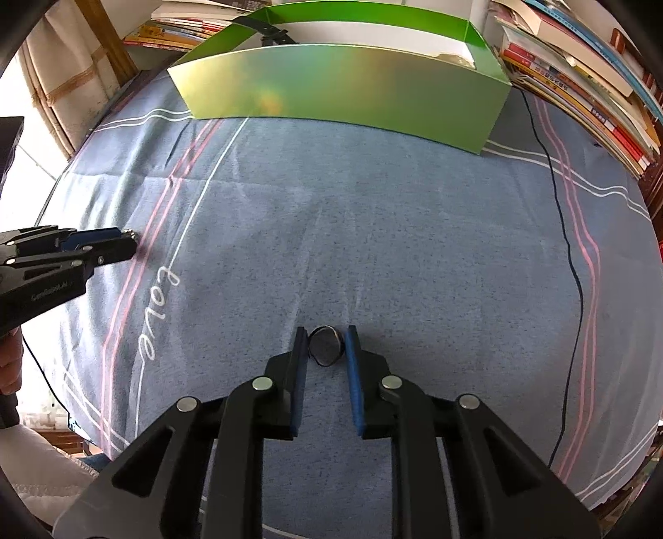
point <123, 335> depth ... 13.7 cm.
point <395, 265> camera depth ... 14.0 cm.
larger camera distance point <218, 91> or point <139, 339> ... Point <218, 91>.
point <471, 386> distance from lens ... 11.2 cm.
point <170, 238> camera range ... 16.1 cm.
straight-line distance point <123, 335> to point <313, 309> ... 14.4 cm.
